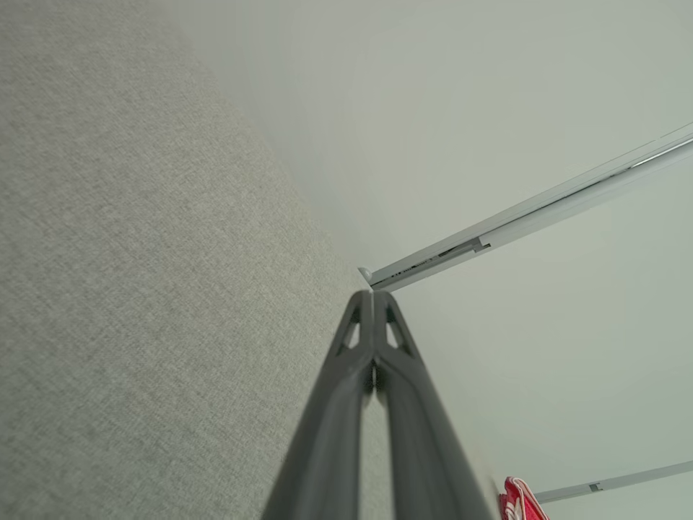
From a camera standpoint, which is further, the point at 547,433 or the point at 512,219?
the point at 547,433

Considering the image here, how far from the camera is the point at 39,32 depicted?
0.203 meters

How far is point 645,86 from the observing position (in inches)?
21.36

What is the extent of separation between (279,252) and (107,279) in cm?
14.0

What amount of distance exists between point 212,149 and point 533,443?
3.850 feet

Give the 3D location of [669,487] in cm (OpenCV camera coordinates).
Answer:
(97.4, 69.1, 90.0)

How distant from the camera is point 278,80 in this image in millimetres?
668

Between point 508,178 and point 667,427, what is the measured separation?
0.890 meters

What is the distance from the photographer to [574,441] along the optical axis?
96.1cm

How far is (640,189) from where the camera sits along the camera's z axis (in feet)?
2.044

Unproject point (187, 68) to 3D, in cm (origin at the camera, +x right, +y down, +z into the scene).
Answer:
(-13.7, -16.5, 31.9)

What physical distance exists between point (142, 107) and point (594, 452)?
1.340 m

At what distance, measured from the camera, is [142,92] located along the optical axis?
25.0 centimetres

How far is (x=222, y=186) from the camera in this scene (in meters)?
0.274

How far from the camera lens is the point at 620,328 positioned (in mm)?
762

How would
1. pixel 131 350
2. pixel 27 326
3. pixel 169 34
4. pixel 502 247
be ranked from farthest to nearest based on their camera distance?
pixel 502 247 > pixel 169 34 > pixel 131 350 > pixel 27 326

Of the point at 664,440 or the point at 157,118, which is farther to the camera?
the point at 664,440

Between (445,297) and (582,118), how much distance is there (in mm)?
453

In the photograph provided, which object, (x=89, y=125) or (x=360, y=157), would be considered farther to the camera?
(x=360, y=157)

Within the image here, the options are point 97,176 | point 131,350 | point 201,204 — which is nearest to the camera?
point 131,350

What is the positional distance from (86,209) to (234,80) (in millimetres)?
600

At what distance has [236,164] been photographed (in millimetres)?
307

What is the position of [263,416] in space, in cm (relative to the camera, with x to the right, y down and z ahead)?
(-4.7, 8.9, 20.1)
